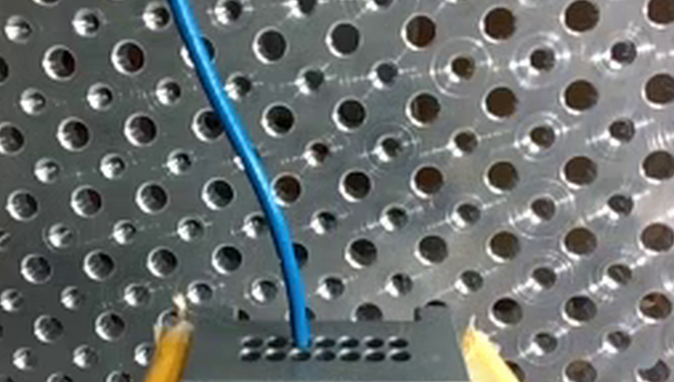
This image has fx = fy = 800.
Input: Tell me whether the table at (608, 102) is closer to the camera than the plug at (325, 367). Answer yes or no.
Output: no
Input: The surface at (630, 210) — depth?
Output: 22.1 cm or so.
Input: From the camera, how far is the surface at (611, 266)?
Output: Roughly 22.5 cm.
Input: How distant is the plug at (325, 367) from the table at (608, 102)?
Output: Roughly 12.8 cm in a straight line.
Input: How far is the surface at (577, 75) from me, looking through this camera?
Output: 21.3 cm, roughly.
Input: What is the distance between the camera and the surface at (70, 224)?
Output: I'd estimate 23.7 cm.
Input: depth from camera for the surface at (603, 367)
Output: Maybe 23.2 cm.
